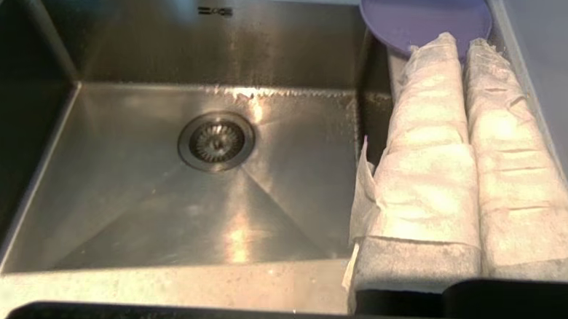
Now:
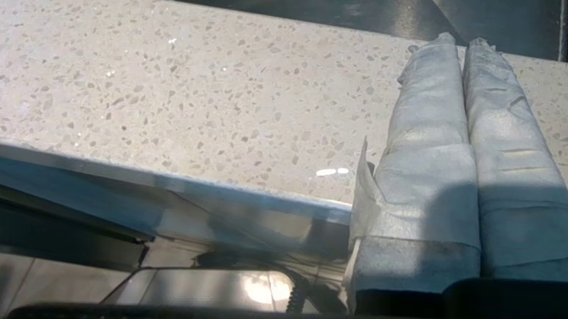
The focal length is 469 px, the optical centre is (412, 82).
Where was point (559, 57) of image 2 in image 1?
hidden
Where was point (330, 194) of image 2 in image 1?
out of view
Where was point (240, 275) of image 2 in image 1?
out of view
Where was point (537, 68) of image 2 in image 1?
[326, 265]
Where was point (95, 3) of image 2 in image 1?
[28, 285]
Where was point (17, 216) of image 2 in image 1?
out of view
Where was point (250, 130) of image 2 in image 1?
out of view
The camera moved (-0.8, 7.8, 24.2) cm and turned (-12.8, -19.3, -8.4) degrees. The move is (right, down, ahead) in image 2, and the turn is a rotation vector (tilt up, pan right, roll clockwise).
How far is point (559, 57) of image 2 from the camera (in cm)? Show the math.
Match in image 1: hidden, so can't triangulate
Depth ≈ 52.8 cm
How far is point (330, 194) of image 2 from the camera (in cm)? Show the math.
Match in image 1: out of view, so can't triangulate
Depth ≈ 21.9 cm
